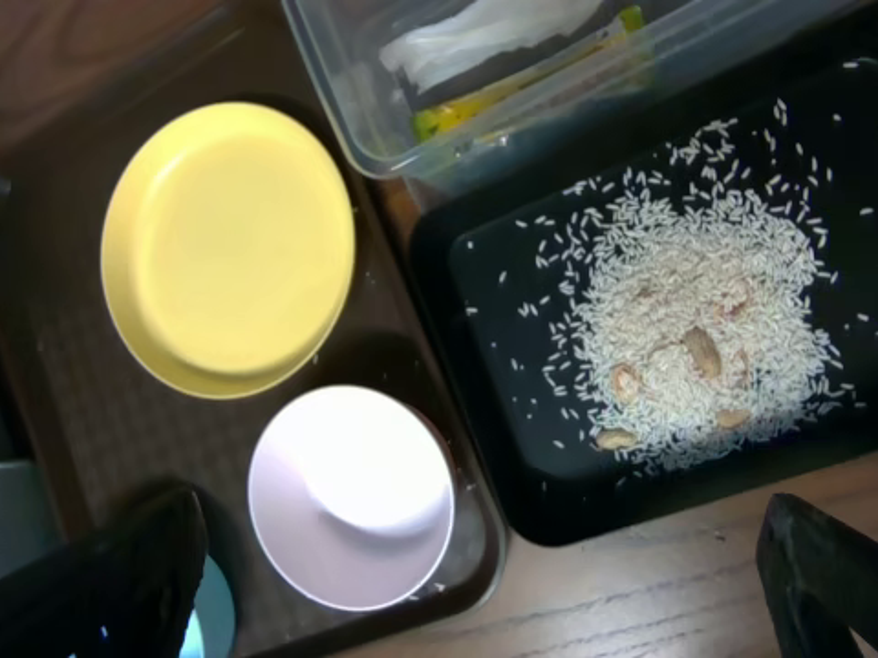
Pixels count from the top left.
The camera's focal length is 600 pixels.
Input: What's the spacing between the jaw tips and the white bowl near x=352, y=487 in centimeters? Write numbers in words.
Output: Twenty-eight centimetres
